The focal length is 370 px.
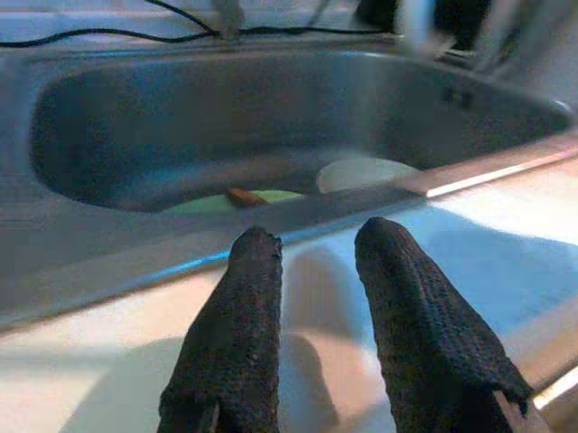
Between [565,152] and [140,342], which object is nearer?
[140,342]

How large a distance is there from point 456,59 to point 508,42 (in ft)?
0.207

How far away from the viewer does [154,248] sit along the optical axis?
5.15 inches

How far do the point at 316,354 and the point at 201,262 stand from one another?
0.162 ft

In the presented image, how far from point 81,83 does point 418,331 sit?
429 millimetres

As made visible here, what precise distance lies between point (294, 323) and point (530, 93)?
16.47 inches

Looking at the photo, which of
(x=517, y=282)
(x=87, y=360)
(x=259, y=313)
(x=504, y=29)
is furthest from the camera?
(x=504, y=29)

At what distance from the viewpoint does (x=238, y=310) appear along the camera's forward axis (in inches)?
2.61

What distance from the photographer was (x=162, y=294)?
123 millimetres

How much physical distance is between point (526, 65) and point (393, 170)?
0.210 metres

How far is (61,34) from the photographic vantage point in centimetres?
43.7

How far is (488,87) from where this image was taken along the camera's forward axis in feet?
1.404

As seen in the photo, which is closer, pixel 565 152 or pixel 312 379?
pixel 312 379

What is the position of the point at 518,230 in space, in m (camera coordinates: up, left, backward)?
(-0.004, -0.105, -0.167)

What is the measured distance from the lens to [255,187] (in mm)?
527

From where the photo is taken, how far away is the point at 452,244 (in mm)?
156

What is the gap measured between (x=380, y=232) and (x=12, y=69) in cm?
43.3

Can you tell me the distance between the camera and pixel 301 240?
140 mm

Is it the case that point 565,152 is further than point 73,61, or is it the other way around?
point 73,61

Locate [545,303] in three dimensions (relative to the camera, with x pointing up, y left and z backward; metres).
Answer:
(-0.031, -0.098, -0.139)

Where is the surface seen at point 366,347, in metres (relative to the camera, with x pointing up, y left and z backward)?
(-0.039, -0.022, -0.111)

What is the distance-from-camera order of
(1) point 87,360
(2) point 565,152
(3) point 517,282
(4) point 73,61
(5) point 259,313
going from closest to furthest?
(5) point 259,313, (1) point 87,360, (3) point 517,282, (2) point 565,152, (4) point 73,61

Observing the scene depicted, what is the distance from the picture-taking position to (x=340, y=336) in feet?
0.372
